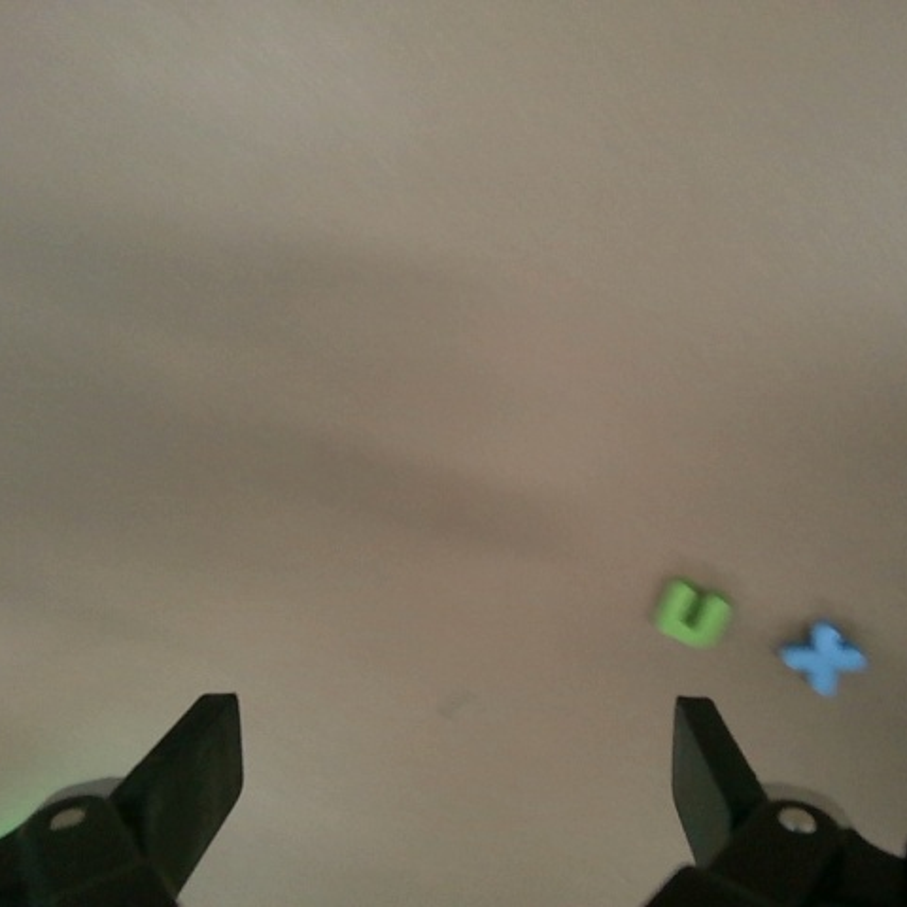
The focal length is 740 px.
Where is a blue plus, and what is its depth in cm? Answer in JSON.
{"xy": [830, 652], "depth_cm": 29.2}
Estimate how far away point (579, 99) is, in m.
0.263
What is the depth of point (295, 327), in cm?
30.8
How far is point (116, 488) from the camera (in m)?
0.348
